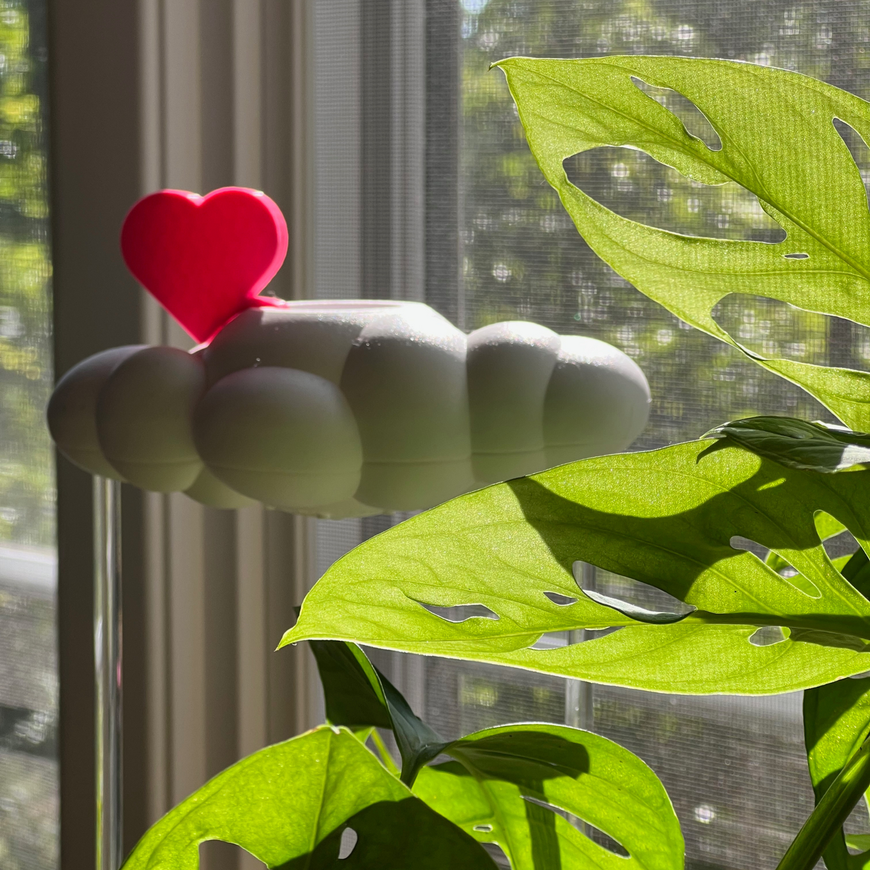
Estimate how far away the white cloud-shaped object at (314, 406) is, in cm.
38.7
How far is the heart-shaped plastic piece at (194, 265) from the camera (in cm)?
41.1
